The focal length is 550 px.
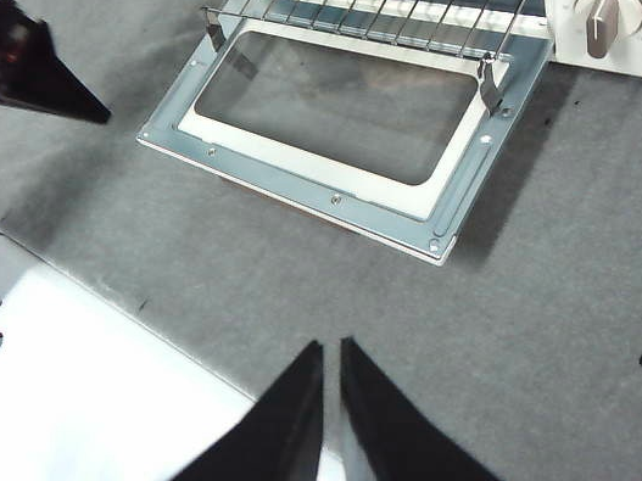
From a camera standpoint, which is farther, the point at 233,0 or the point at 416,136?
the point at 233,0

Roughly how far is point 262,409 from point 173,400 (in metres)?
0.342

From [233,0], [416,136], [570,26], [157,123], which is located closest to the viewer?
[570,26]

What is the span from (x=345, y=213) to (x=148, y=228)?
0.202m

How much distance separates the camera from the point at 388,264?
38.0cm

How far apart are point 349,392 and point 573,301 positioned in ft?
0.876

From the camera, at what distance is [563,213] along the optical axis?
1.123 ft

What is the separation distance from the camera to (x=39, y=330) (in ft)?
1.593

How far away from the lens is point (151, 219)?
48.5cm

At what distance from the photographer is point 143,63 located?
22.69 inches

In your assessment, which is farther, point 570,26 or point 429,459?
point 570,26

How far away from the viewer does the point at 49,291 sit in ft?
1.637

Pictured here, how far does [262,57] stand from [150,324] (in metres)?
0.260

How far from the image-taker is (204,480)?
0.072m

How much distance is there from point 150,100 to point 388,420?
1.725 feet

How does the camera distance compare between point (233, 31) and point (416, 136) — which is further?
point (233, 31)

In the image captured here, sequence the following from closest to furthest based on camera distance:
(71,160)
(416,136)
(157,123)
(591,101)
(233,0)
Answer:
(591,101)
(416,136)
(157,123)
(233,0)
(71,160)

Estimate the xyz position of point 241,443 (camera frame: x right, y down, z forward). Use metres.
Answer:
(-0.011, 0.029, 0.080)

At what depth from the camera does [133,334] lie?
444mm

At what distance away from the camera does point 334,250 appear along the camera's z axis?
40.1 centimetres

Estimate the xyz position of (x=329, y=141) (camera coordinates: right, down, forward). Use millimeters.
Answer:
(7, -80, 441)

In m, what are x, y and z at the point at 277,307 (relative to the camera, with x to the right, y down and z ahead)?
(-0.032, 0.049, 0.402)

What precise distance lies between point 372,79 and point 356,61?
0.027 meters
